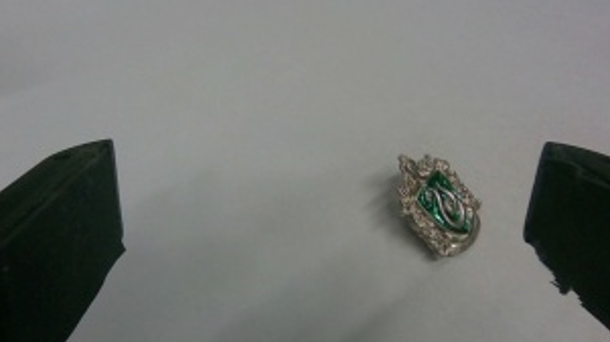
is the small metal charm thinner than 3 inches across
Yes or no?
Yes
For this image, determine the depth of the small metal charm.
Looks like 6.1 inches.
